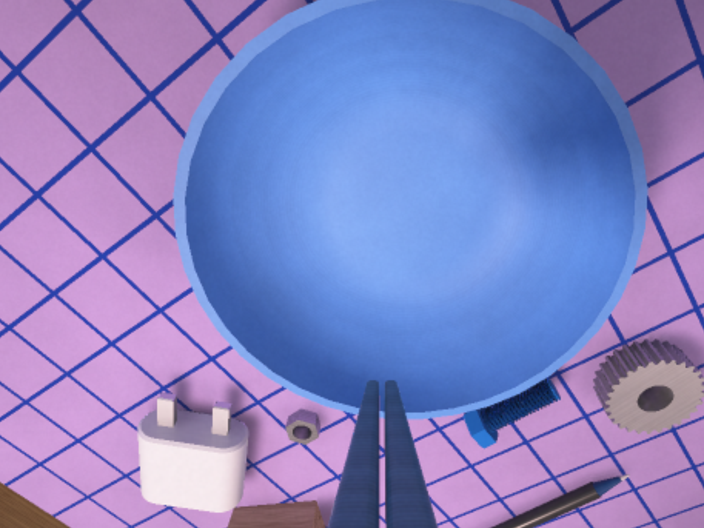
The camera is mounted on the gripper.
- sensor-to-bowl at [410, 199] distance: 155 mm
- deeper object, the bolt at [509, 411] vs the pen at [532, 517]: the pen
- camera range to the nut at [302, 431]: 209 mm
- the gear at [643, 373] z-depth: 169 mm
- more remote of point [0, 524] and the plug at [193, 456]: point [0, 524]
